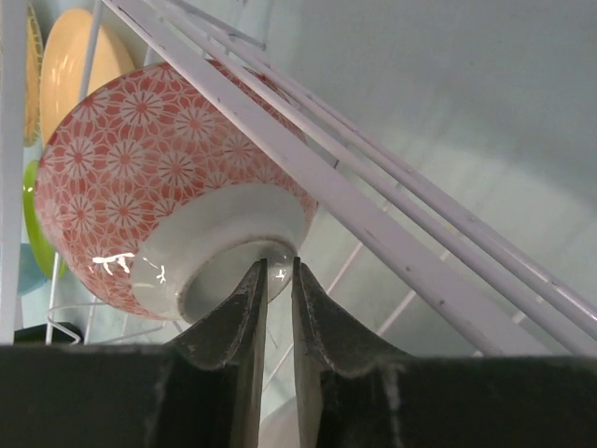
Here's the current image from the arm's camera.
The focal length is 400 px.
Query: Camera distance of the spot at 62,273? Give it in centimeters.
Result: approx. 48.3 centimeters
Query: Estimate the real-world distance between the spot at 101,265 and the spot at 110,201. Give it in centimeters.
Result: approx. 2.1 centimeters
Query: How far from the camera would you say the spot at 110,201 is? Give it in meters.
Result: approx. 0.119 meters
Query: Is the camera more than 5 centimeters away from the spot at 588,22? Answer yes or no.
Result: yes
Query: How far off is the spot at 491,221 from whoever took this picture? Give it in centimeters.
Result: approx. 15.5 centimeters
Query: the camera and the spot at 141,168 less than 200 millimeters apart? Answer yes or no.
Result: yes
